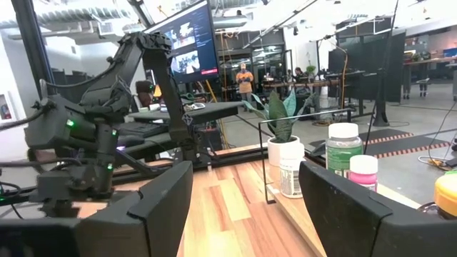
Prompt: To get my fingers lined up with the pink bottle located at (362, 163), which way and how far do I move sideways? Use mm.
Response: 196 mm to the right.

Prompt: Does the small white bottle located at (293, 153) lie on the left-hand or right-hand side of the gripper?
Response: Right.

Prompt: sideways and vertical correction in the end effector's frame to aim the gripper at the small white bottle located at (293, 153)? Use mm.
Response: 105 mm to the right; 126 mm down.

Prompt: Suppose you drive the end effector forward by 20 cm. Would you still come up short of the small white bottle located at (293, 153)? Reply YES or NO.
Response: YES.

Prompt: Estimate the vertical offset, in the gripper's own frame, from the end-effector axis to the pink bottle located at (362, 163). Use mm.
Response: 115 mm down.

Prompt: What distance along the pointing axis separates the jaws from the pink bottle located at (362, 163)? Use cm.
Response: Around 21.4 cm.

